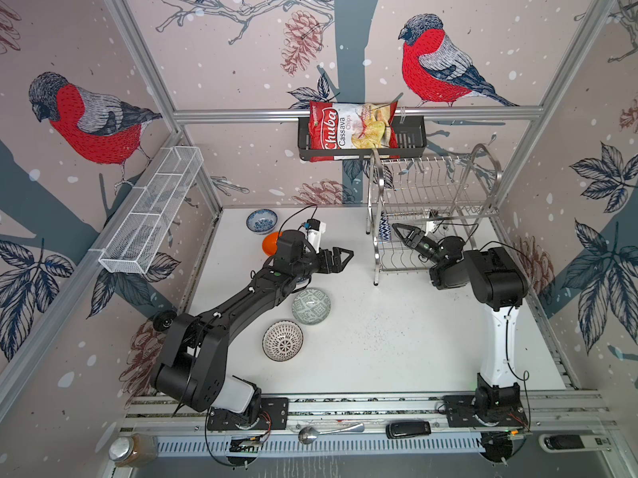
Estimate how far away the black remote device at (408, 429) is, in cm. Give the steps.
Physical span ≈ 11.2 cm
Edge pixels: (385, 431), (430, 427)
Span in pixels = √((430 − 385)² + (431 − 427)²) = 45 px
Focal length ≈ 290 px
Depth = focal length × physical span / span in pixels = 290 × 11.2 / 45 = 72.2 cm
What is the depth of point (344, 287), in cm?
99.2
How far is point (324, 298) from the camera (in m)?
0.916
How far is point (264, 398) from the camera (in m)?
0.764
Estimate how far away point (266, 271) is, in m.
0.665
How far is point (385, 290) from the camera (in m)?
0.982
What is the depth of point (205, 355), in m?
0.435
